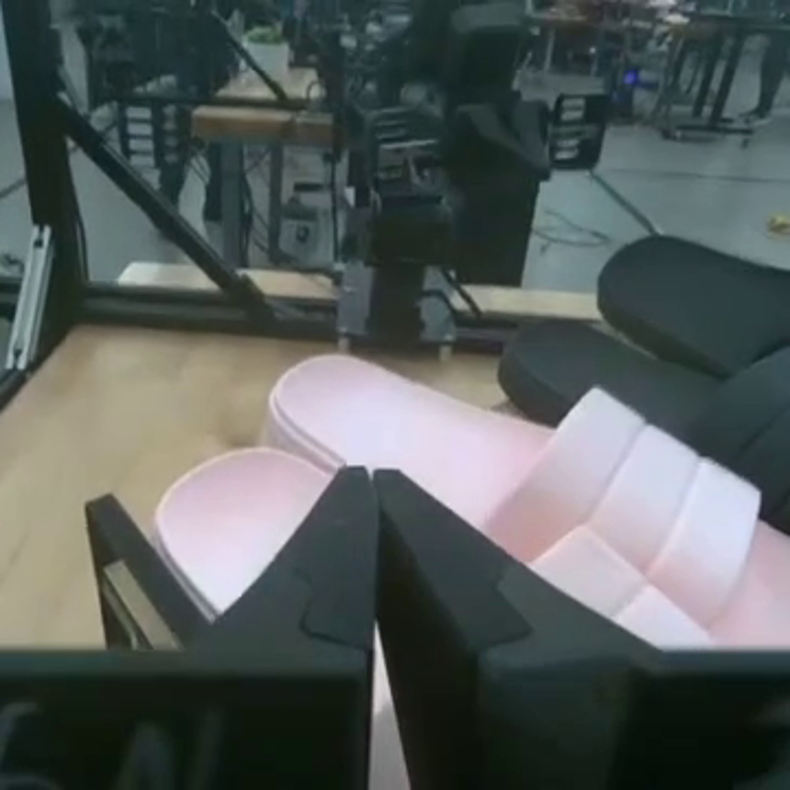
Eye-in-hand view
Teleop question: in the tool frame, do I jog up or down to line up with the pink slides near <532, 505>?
You'd move down.
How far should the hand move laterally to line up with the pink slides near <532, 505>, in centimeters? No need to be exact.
It's 6 cm right.
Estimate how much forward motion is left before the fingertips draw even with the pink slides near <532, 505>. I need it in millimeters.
The pink slides near <532, 505> is 110 mm ahead.
